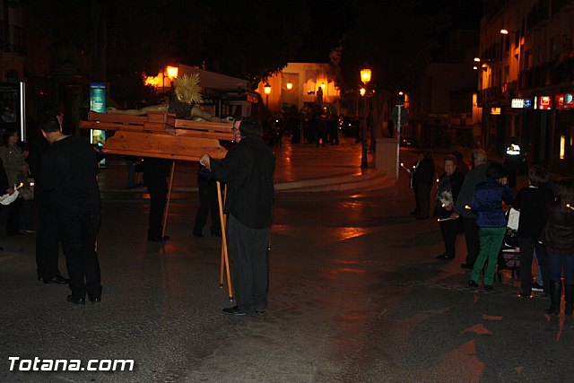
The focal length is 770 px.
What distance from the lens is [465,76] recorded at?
76.2m

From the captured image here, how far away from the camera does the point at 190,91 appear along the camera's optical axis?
9445mm

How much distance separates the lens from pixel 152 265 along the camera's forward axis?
33.6 ft

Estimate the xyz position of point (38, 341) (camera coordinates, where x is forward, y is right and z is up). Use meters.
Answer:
(6.67, -2.17, -1.30)

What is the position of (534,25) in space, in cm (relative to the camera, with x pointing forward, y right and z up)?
(4291, 1388, 928)

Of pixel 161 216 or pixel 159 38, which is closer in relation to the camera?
pixel 161 216

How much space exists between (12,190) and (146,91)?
1223 inches

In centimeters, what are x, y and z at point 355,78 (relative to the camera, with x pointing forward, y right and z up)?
(5566, 498, 820)

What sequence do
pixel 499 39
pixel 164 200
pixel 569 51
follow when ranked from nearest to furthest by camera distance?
pixel 164 200
pixel 569 51
pixel 499 39

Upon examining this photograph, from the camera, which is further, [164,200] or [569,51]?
[569,51]

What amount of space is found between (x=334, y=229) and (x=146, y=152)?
5.99 meters

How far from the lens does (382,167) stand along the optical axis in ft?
92.8

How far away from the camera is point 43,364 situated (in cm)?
608

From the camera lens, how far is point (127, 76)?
40812mm

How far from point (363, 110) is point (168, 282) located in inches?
907

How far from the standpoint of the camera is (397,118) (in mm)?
24266

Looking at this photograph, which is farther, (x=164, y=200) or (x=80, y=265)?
(x=164, y=200)

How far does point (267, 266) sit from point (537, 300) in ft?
10.7

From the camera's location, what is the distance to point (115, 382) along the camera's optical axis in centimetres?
571

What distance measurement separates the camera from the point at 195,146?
8.85 m

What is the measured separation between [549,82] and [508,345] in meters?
34.6

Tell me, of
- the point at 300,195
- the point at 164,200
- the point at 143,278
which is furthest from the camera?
the point at 300,195

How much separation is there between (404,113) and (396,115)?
34cm
